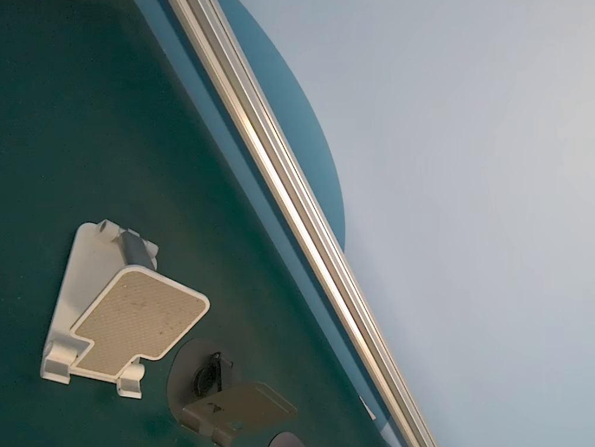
(1) quick q: the surface at (285, 133) under 100 cm from the cam?
[a] Yes [b] No
Solution: [a]
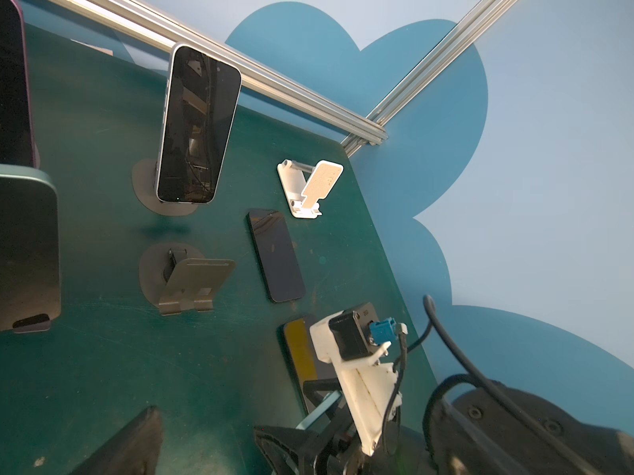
(2) quick q: the surface at (195, 27) under 100 cm from the cam?
[a] No [b] Yes
Solution: [b]
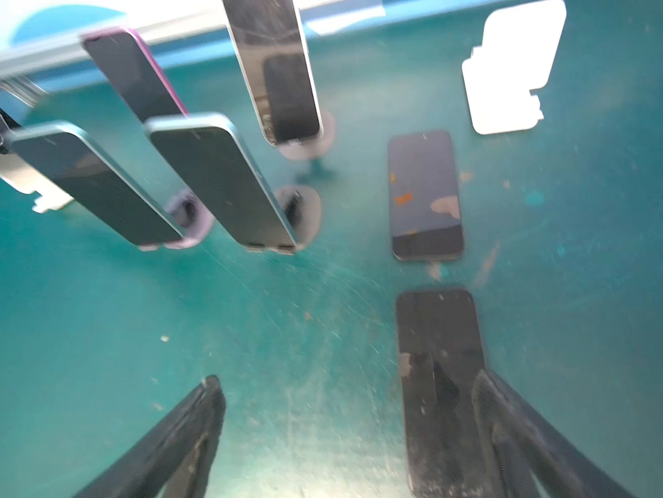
(3) quick q: the surface at (470, 389) under 43 cm from the cam?
[a] Yes [b] No
Solution: [a]
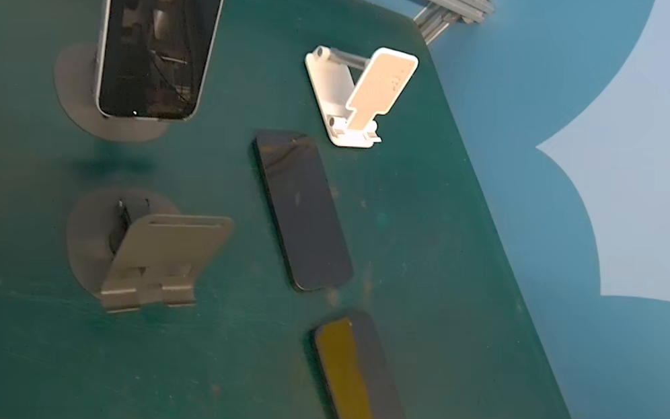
(4) quick q: the surface at (243, 400) under 10 cm from the cam?
[a] No [b] Yes
Solution: [a]
